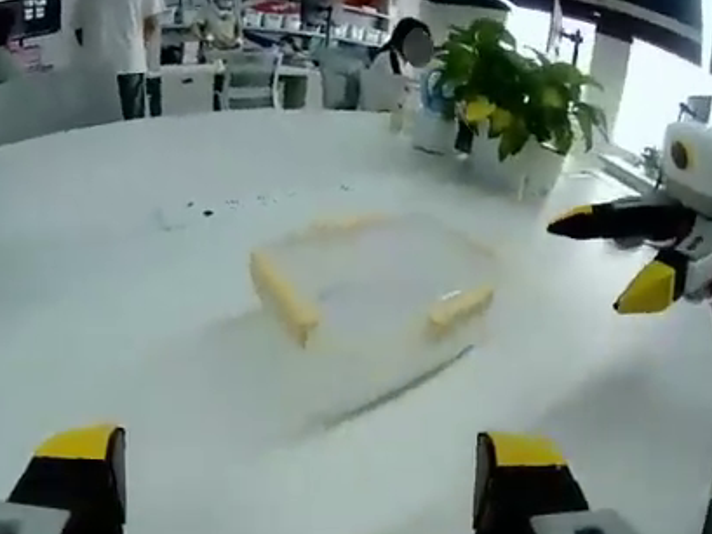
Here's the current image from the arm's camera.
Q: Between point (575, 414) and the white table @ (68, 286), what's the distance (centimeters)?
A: 43.9 centimeters.
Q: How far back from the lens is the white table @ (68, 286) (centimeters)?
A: 24.8 centimeters.
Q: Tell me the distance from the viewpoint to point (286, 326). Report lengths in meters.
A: 0.188 meters.
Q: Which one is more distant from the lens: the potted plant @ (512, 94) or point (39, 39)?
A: Point (39, 39).
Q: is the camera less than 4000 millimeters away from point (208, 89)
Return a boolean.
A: True
